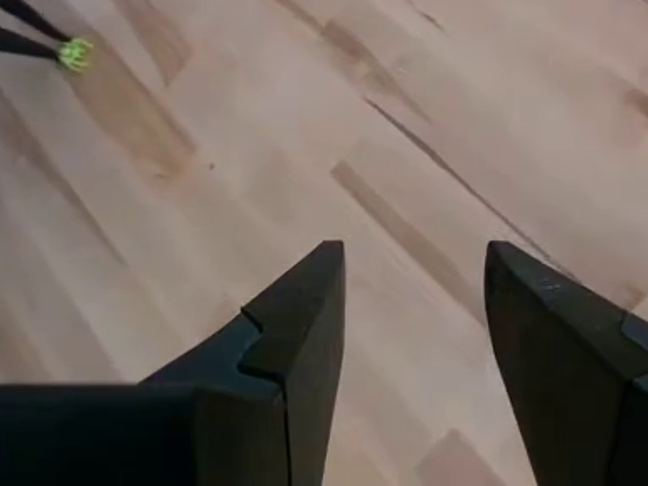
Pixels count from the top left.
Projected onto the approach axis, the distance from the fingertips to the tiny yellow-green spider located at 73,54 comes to 30 cm.
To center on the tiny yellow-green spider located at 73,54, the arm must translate left.
